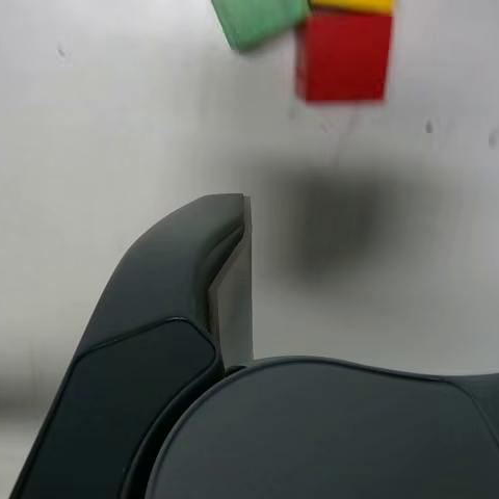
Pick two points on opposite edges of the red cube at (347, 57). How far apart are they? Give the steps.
Actual span: about 5.0 cm
Endpoints: (298, 55), (388, 59)
Span in pixels = sqrt((388 - 298)^2 + (59 - 55)^2) = 90 px
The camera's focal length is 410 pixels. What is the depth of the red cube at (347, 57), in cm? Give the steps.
Distance from the camera = focal length * actual span / span in pixels = 410 * 5.0 / 90 = 22.8 cm
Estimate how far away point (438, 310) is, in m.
0.322
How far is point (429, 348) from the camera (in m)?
0.342
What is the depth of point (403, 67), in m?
0.237
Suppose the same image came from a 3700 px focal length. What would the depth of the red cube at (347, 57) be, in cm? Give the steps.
Distance from the camera = focal length * actual span / span in pixels = 3700 * 5.0 / 90 = 205.6 cm
